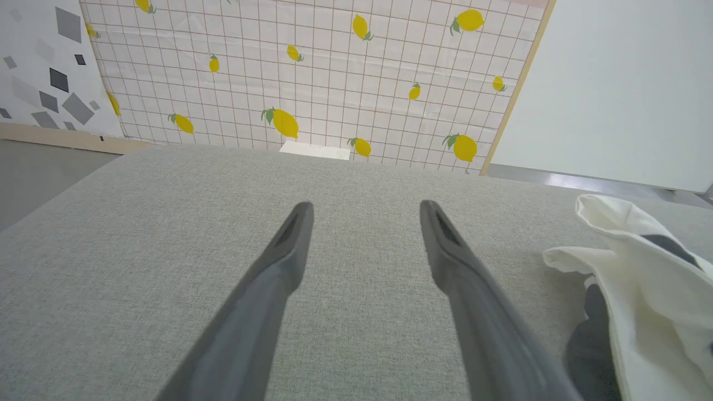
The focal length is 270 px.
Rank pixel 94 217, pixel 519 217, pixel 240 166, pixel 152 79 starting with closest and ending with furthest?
pixel 94 217
pixel 519 217
pixel 240 166
pixel 152 79

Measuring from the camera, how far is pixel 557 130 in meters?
1.023

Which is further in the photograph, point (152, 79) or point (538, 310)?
point (152, 79)

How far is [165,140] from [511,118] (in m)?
1.249

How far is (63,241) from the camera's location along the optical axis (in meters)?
0.229

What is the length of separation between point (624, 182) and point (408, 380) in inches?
58.66

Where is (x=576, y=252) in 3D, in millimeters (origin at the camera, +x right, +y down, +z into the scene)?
(182, 51, 219)

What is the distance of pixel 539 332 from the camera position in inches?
7.74

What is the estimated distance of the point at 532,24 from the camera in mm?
694

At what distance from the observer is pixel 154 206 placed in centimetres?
27.7

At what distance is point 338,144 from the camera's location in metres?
0.914

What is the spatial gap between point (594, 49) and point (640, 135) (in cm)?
43.3

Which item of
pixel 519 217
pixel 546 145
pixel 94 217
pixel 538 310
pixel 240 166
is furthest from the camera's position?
pixel 546 145

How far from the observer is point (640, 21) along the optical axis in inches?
31.88

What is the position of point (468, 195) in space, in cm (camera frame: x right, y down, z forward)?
(14.6, 0.6, 35.0)

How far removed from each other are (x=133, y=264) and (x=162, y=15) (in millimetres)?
819

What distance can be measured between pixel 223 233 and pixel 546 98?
1.135m

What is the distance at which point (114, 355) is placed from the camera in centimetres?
15.8

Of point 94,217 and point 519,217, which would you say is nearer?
point 94,217

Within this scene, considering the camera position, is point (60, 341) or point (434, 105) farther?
point (434, 105)

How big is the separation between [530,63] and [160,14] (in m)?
1.025

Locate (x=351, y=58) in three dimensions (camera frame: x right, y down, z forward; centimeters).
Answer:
(-1.1, -37.1, 76.4)

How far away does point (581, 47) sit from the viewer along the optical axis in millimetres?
863
